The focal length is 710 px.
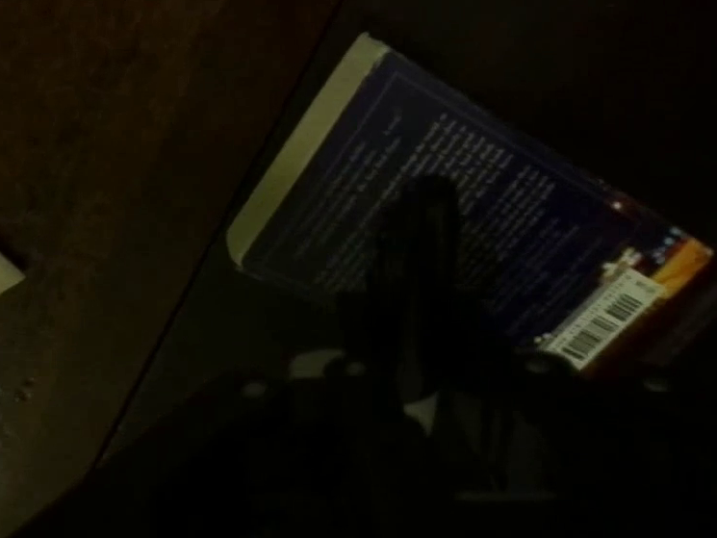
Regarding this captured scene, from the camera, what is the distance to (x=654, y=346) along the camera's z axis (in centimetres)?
38.2

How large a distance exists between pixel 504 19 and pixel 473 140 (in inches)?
1.89

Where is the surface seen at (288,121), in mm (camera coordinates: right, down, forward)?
(-29, -60, 283)

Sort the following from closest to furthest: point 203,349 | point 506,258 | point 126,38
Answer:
point 126,38
point 506,258
point 203,349

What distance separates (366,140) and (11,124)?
138mm

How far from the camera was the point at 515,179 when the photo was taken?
290 millimetres

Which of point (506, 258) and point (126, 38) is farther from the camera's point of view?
point (506, 258)

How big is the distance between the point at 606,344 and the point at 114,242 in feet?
0.787

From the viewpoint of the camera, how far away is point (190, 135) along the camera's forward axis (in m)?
0.278

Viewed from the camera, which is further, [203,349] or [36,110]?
[203,349]

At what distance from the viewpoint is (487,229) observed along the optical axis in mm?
301

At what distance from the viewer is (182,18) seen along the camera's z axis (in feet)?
0.822

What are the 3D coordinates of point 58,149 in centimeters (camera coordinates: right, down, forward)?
(-12.0, -4.8, 27.1)

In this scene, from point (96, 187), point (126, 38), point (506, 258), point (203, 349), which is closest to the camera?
point (126, 38)

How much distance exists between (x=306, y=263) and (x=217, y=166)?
0.055 metres

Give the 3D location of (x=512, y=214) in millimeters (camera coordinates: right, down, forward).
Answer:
(63, -23, 299)

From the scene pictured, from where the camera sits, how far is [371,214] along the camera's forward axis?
28.2 centimetres

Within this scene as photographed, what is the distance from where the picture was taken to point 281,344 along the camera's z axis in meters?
0.355

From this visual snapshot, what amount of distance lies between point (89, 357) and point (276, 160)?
0.141m

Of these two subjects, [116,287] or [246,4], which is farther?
[116,287]

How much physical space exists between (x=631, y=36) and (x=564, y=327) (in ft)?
0.439

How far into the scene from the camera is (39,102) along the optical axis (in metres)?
0.258

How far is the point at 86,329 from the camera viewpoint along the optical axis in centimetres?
32.6
